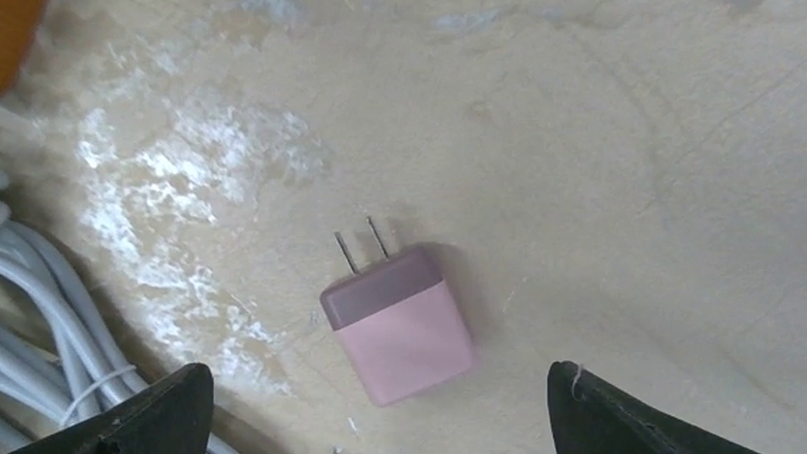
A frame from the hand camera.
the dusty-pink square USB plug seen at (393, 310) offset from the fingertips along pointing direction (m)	0.047
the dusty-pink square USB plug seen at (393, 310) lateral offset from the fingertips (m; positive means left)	-0.004
